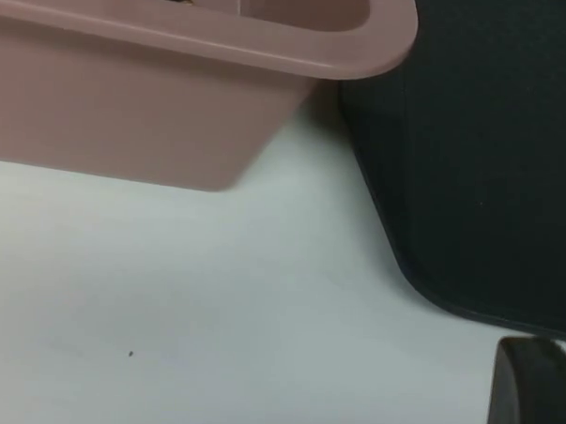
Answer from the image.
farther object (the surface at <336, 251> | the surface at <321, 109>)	The surface at <321, 109>
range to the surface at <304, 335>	26 centimetres
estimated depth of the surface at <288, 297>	26 centimetres
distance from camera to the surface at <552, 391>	10 centimetres
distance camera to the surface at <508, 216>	31 centimetres
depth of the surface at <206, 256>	27 centimetres
